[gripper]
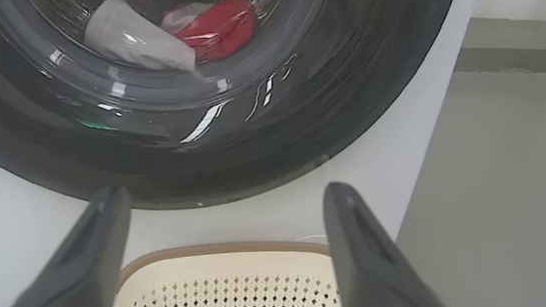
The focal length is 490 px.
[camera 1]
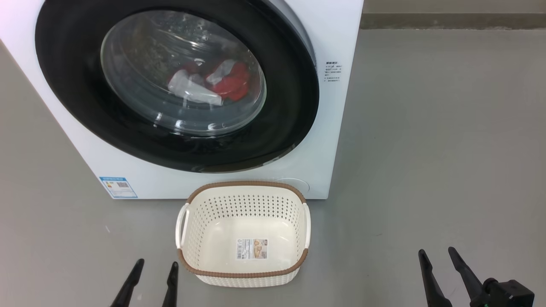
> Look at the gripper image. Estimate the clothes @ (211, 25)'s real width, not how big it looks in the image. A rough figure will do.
~3 in
